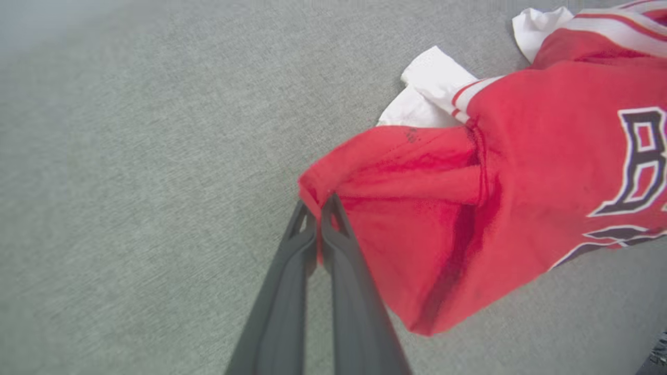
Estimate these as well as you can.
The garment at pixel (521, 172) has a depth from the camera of 12.0 centimeters.
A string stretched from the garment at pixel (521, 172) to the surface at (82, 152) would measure 26.0 centimeters.
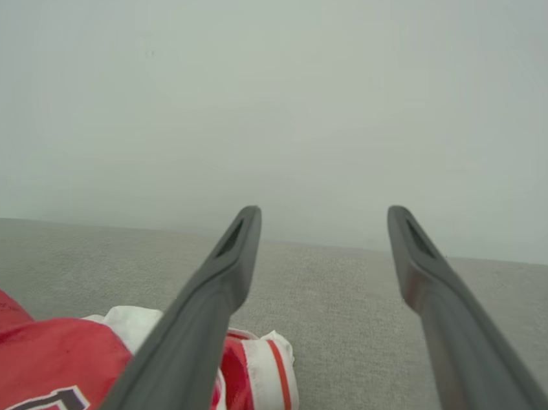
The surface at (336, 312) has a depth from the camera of 29.7 centimeters.
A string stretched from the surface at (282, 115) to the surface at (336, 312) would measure 36.3 centimeters.
